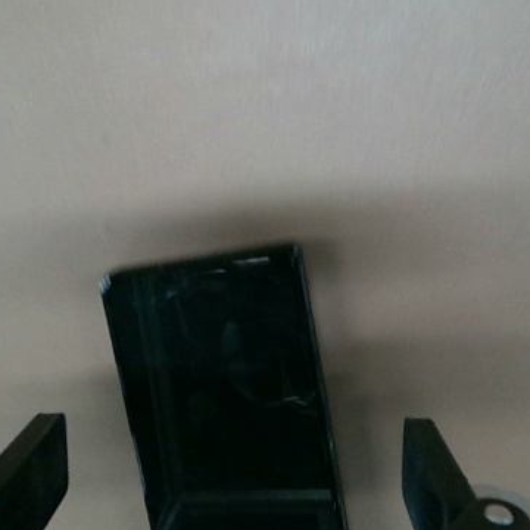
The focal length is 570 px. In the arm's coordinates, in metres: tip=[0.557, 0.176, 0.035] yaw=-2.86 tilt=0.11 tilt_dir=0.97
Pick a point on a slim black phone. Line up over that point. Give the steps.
Slim black phone: pixel (217, 355)
Where the gripper would land: (249, 384)
Error right in the picture ≈ -0.011 m
Error up in the picture ≈ 0.010 m
Picture right, in the arm's axes = (cos(yaw), sin(yaw)) = (cos(-2.86), sin(-2.86)) = (-0.961, -0.278)
Picture up, in the arm's axes = (-sin(yaw), cos(yaw)) = (0.278, -0.961)
Move = error right * picture right + error up * picture up = -0.011 * (-0.961, -0.278) + 0.010 * (0.278, -0.961) = (0.013, -0.007) m
Goal = tip + move = (0.557, 0.176) + (0.013, -0.007) = (0.570, 0.169) m
Distance to move = sqrt(0.013^2 + (-0.007)^2) = 0.015 m
Lined up before the move (within 0.02 m)? 0.015 < 0.02, so yes
